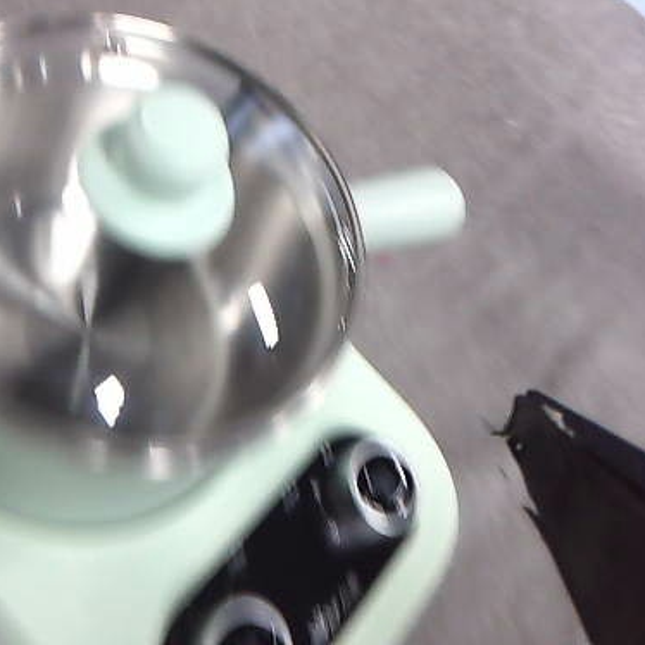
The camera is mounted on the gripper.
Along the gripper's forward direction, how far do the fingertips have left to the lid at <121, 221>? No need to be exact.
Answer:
4 inches
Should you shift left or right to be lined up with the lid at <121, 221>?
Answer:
Left
